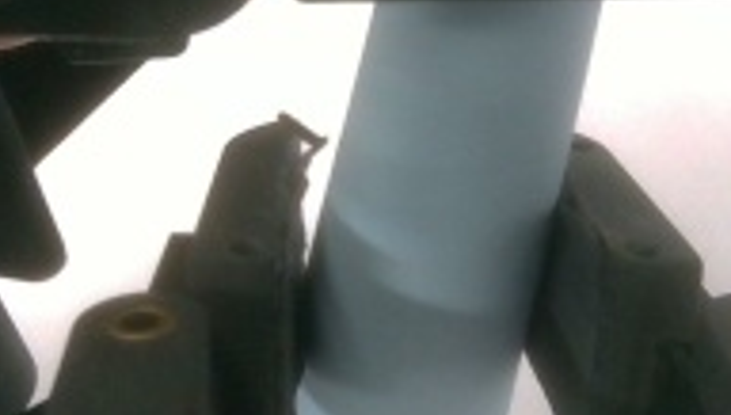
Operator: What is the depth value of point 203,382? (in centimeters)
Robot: 7.8 centimeters.
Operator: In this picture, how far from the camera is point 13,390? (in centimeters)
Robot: 11.4 centimeters.
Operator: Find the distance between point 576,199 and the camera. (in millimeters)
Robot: 102 millimeters.
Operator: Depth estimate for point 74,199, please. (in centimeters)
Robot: 33.6 centimeters.
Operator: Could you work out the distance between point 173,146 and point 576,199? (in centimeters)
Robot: 23.3 centimeters.
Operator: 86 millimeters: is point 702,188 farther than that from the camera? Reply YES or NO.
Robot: YES.
